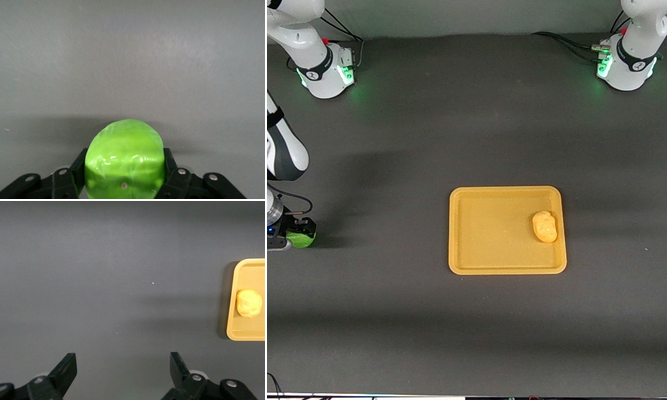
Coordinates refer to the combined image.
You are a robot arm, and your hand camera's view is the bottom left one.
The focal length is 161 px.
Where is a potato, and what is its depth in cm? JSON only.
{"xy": [248, 303], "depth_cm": 47.7}
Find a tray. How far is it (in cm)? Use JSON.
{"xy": [232, 325], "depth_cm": 52.4}
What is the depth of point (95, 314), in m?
0.560
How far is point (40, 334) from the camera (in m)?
0.588
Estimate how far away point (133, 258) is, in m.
0.509
